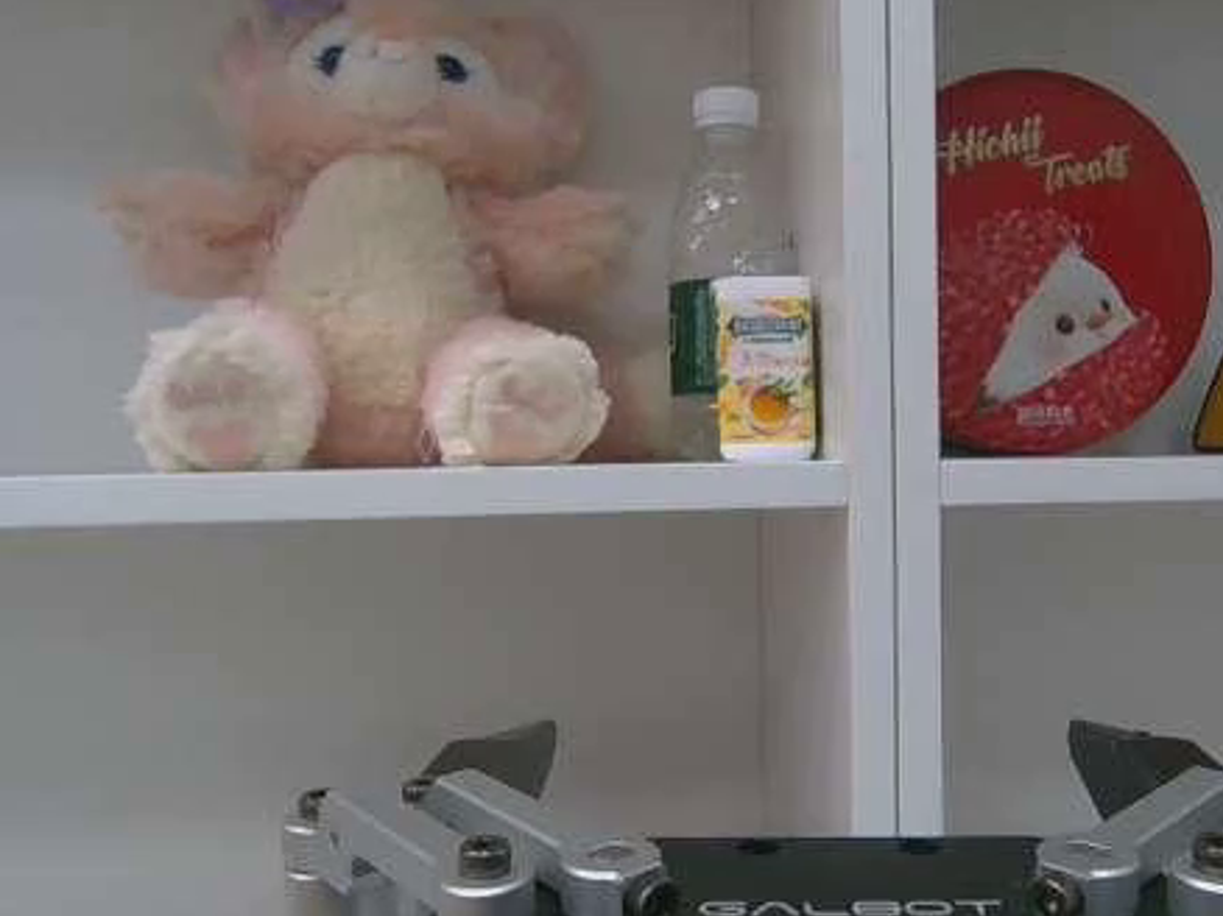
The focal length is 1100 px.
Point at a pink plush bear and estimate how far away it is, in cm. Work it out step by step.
Position in the image: (397, 230)
Edges: (116, 220), (624, 209)
Apparent size = √((624 - 116)² + (220 - 209)²) = 508 px
Physical size ≈ 23.7 cm
Depth = focal length · physical size / apparent size = 1100 · 23.7 / 508 = 51.3 cm
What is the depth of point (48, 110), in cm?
60.4
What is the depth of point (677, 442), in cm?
53.4
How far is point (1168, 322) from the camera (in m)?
0.624
